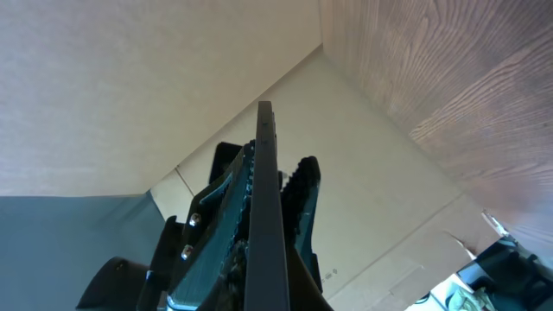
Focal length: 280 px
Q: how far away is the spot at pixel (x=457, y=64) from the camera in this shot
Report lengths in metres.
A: Roughly 0.429 m.
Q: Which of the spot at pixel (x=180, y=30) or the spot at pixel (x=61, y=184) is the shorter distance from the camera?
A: The spot at pixel (x=180, y=30).
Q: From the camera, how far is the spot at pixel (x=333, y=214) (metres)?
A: Roughly 0.838 m.
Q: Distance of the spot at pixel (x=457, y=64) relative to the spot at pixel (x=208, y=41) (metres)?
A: Roughly 0.438 m.
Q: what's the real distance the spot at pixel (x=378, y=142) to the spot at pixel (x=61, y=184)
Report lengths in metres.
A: Roughly 0.824 m.
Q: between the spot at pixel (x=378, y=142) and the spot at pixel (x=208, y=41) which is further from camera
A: The spot at pixel (x=378, y=142).
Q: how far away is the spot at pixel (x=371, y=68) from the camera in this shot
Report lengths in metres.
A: Roughly 0.691 m.
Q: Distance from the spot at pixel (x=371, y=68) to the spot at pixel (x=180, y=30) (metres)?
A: Roughly 0.452 m.
